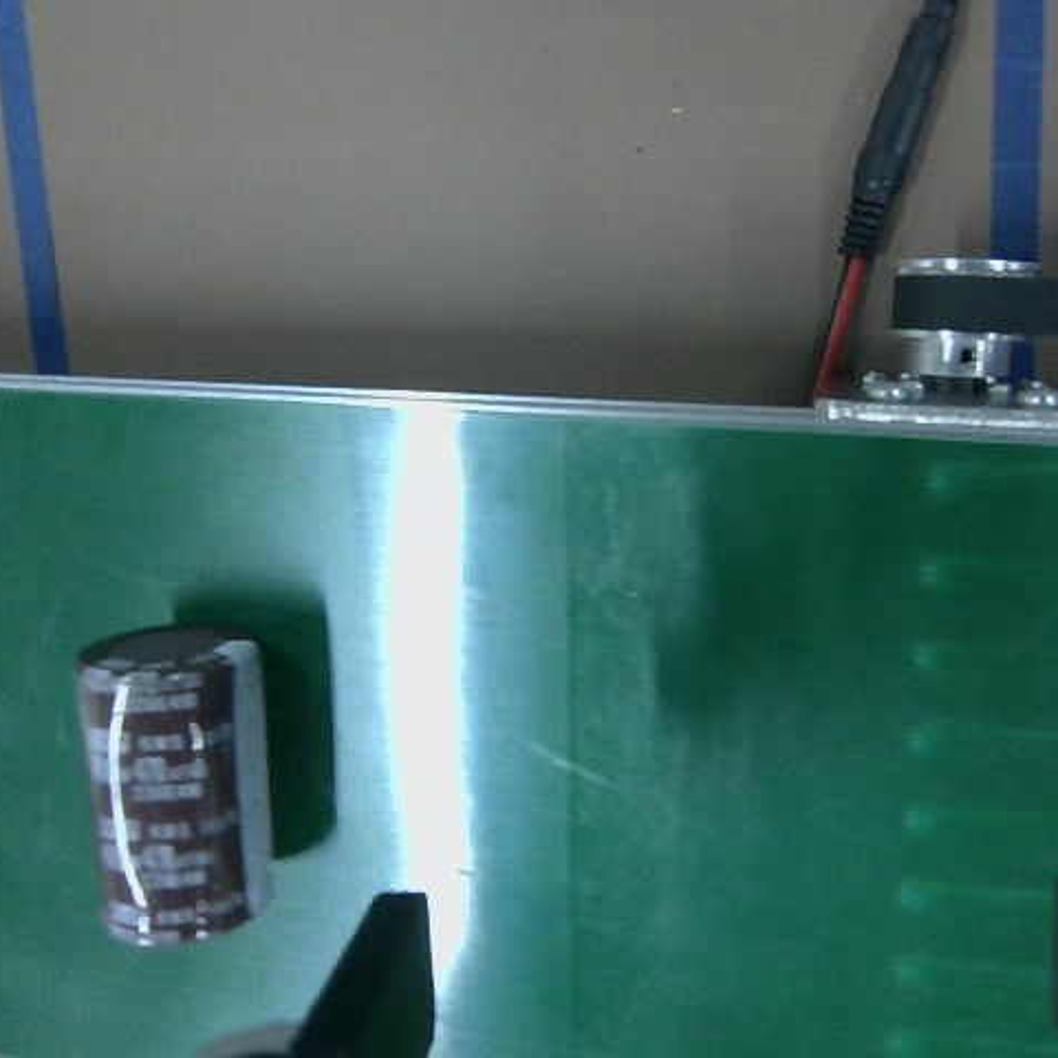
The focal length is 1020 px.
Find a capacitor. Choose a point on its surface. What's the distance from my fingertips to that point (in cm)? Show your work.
Where the fingertips would meet: at (736, 905), depth ≈ 16.0 cm
Capacitor: at (166, 695), depth ≈ 18.1 cm
Forward = object depth − fingertip depth = 18.1 − 16.0 = 2.1 cm
Right of the fingertips ≈ -10.0 cm
Down from the fingertips ≈ -2.9 cm
Straight-line distance = √(forward² + right² + down²) = √(2.1² + (-10.0)² + (-2.9)²) = 10.6 cm
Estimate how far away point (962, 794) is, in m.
0.178
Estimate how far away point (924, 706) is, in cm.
17.6
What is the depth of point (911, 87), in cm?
21.1
